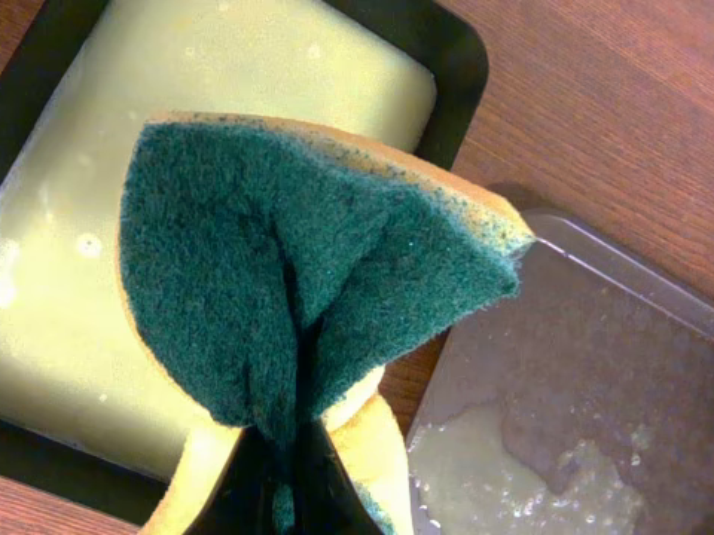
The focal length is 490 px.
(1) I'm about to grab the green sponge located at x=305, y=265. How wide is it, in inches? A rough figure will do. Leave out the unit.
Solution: 2
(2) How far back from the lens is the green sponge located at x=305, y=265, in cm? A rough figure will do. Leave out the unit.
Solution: 9
